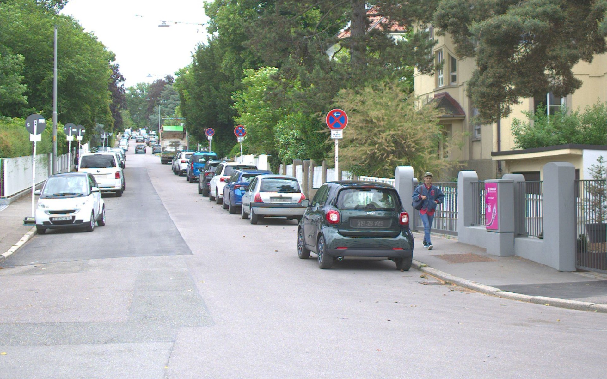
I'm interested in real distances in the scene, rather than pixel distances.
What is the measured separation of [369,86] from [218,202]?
31.0 ft

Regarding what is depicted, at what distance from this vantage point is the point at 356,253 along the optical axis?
733 inches

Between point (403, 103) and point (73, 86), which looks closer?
point (403, 103)

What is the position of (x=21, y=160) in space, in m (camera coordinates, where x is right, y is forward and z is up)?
(-10.77, 41.71, 0.97)

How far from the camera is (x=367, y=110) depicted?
3493 cm

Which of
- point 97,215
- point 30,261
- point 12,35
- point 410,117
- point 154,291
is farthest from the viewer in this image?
point 12,35

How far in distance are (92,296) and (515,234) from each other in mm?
8752

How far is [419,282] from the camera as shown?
1770 centimetres

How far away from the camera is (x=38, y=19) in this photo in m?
63.2

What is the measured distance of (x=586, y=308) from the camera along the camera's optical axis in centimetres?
1391

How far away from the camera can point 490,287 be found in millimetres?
16345

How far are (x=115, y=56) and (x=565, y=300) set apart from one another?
176 ft

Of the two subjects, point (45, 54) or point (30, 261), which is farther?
point (45, 54)

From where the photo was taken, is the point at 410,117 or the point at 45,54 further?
the point at 45,54

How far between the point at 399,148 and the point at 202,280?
18.2 m

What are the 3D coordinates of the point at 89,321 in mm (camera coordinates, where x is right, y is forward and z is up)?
(-2361, 12050, -1500)

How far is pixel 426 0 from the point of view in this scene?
38050 mm

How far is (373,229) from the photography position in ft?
61.3

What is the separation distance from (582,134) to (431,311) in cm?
2463

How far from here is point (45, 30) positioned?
63294mm

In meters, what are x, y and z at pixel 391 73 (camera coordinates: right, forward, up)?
(3.00, 36.24, 3.75)

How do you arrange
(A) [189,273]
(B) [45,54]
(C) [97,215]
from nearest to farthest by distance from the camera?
(A) [189,273]
(C) [97,215]
(B) [45,54]

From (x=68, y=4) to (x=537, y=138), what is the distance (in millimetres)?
45022
